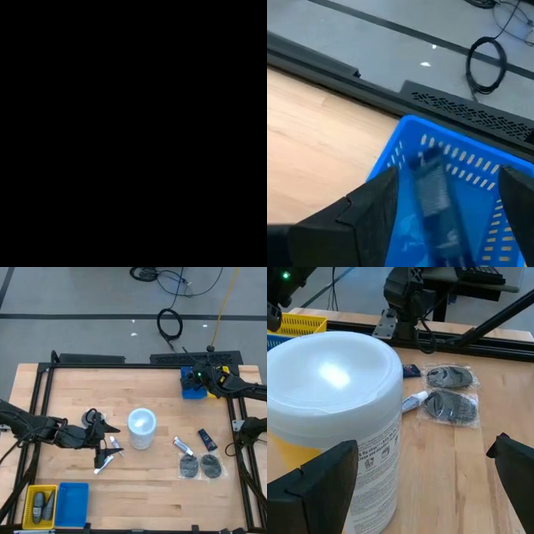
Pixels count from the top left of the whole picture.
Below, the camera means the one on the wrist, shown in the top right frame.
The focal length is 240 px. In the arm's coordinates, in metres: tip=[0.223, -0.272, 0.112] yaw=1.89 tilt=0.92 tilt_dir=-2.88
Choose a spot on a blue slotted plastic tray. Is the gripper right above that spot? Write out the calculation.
Blue slotted plastic tray: pixel (477, 196)
Going straight down, the gripper lands at: (429, 219)
Gap right in the picture ≈ 0.043 m
Gap up in the picture ≈ 0.025 m
Picture right, in the arm's axes = (cos(yaw), sin(yaw)) = (cos(1.89), sin(1.89)) = (-0.314, 0.949)
Picture up, in the arm's axes = (-sin(yaw), cos(yaw)) = (-0.949, -0.314)
Move = gap right · picture right + gap up · picture up = 0.043 · (-0.314, 0.949) + 0.025 · (-0.949, -0.314) = (-0.037, 0.033) m
Goal = tip + move = (0.223, -0.272) + (-0.037, 0.033) = (0.186, -0.239) m
Length of the move = √((-0.037)² + 0.033²) = 0.050 m
Lined up (within 0.02 m)? 0.050 ≥ 0.02, so no
